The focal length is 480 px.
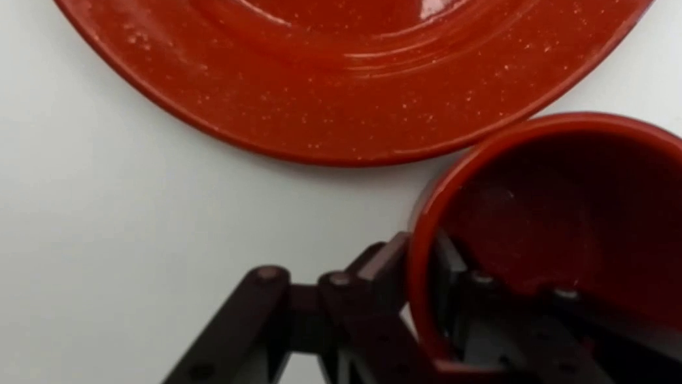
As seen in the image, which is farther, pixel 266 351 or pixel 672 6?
pixel 672 6

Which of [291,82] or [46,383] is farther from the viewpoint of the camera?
[46,383]

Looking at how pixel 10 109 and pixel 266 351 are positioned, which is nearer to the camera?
pixel 266 351

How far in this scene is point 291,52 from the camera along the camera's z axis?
19.3cm

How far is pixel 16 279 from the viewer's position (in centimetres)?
21.0

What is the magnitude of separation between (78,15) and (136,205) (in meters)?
0.077

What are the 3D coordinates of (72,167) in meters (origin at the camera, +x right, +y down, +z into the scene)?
(-0.115, -0.010, 0.202)

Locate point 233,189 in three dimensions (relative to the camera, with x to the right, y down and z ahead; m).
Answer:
(-0.047, -0.001, 0.207)

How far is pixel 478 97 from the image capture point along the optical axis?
0.612 feet

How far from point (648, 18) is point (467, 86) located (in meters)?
0.083

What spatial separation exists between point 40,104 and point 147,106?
4.4cm

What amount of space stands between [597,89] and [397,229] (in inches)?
3.99

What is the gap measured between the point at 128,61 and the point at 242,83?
1.66 inches

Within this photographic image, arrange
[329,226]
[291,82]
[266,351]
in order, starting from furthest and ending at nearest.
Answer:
[329,226] → [291,82] → [266,351]

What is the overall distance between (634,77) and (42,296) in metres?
0.274

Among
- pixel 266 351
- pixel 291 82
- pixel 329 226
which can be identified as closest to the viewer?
pixel 266 351

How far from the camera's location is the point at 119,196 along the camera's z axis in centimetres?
20.5

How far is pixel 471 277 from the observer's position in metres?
0.132

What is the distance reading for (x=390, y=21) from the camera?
7.65 inches

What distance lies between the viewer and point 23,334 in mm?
215

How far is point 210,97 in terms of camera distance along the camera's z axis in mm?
184

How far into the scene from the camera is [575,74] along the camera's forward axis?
183mm

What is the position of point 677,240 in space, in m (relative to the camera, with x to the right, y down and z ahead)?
(0.117, 0.017, 0.170)
